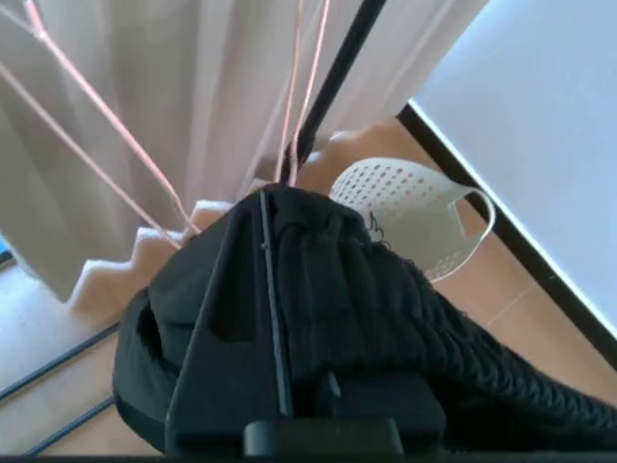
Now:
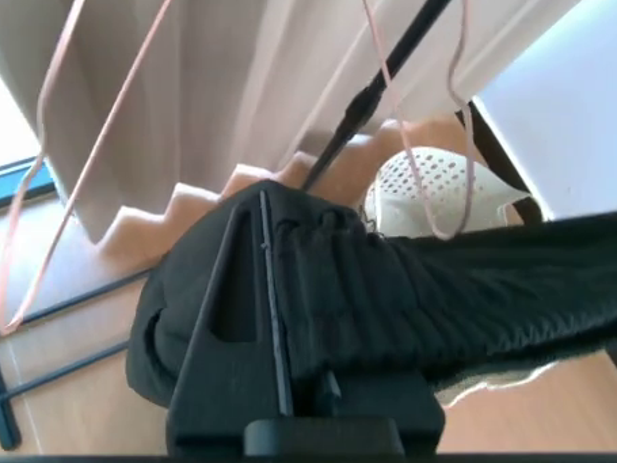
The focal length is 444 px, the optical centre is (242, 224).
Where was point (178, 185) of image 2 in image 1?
[139, 229]
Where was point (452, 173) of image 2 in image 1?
[401, 178]
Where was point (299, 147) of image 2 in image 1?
[255, 174]
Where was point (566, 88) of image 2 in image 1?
[490, 83]
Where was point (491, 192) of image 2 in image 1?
[440, 190]
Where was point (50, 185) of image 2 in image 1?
[7, 252]
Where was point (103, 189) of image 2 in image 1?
[63, 246]
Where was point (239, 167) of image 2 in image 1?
[199, 204]
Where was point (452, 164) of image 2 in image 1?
[399, 170]
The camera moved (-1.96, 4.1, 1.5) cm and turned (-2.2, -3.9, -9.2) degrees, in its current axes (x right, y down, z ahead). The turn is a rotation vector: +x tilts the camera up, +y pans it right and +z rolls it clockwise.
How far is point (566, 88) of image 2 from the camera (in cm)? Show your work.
Same point in image 1: (490, 83)
Lens distortion: too large to triangulate
Depth ≈ 122.4 cm
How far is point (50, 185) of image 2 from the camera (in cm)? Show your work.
Same point in image 1: (7, 252)
Lens distortion: small
Without the rotation = (7, 252) rotated by (2.2, 3.9, 9.2) degrees = (44, 200)
Shift in y = 200 − 185 = 15 px
Pixels from centre = 200 − 224 = -24 px
Depth = (focal length × move down − pixels from centre × move ahead) / shift = (444 × 4.1 − (-24) × 1.5) / 15 = (1820.4 − (-36)) / 15 = 1856.4 / 15 = 123.8 cm
